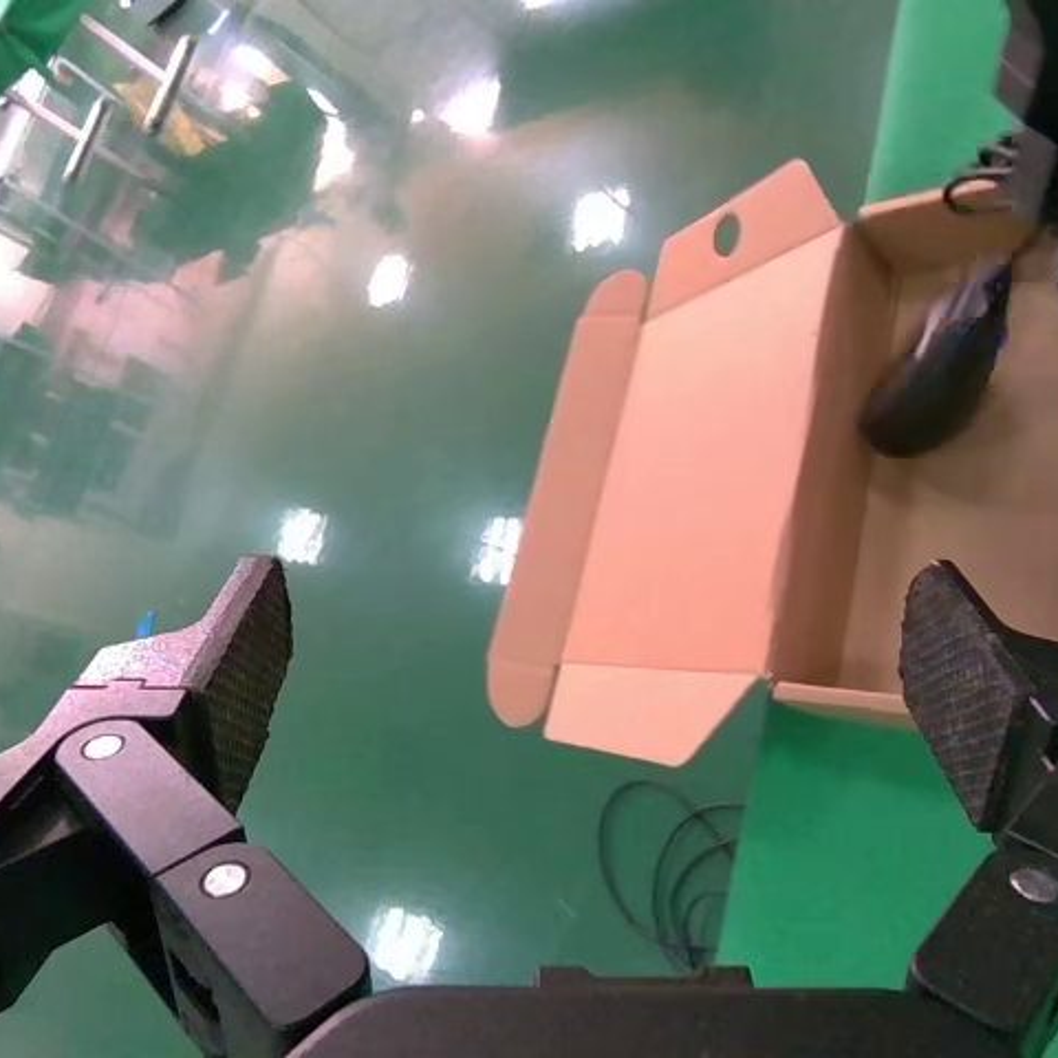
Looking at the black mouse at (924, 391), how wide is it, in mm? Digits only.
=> 36
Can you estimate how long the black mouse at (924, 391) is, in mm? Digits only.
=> 94
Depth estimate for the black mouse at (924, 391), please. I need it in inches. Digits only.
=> 17.1
